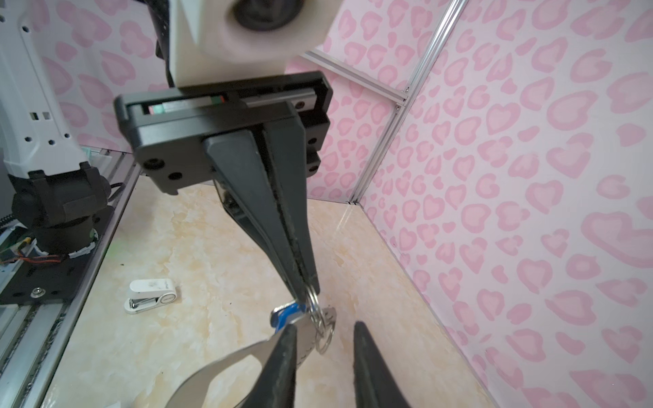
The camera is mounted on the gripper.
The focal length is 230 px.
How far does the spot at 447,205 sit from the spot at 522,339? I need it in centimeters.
Around 32.0 centimeters
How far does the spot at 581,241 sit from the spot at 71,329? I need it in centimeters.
Around 83.4 centimeters
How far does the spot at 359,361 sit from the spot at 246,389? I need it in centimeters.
Around 35.2 centimeters
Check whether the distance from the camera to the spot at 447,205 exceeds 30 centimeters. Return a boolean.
True
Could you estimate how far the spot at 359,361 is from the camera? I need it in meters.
Around 0.076 meters
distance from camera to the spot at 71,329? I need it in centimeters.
Around 31.1 centimeters
